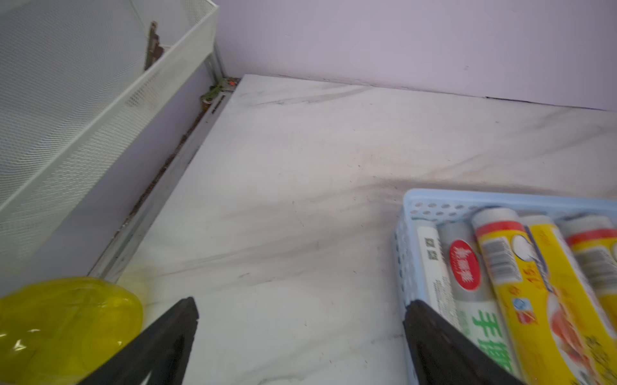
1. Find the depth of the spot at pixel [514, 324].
Approx. 19.9 cm.
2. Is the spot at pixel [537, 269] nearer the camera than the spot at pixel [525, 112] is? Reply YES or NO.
YES.
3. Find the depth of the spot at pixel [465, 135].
Approx. 39.7 cm.
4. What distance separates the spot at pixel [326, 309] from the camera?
Approx. 25.7 cm.
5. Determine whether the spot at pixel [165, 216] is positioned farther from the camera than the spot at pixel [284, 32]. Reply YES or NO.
NO.
